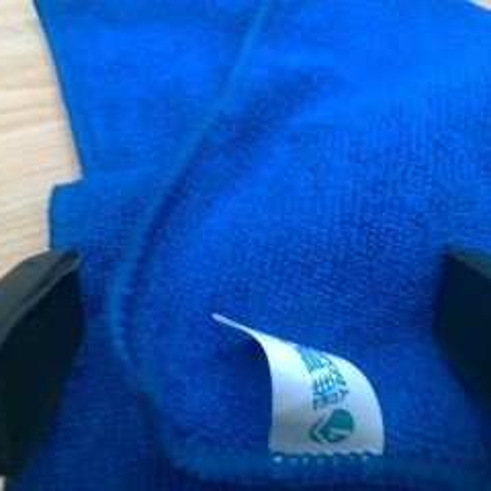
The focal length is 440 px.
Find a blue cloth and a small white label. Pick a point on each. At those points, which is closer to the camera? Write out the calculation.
Blue cloth: at (318, 138), depth: about 11.4 cm
Small white label: at (326, 414), depth: about 8.3 cm
Comparison: 8.3 < 11.4
Answer: small white label
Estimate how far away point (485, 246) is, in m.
0.096
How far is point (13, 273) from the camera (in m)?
0.084
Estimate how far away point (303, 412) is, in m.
0.082
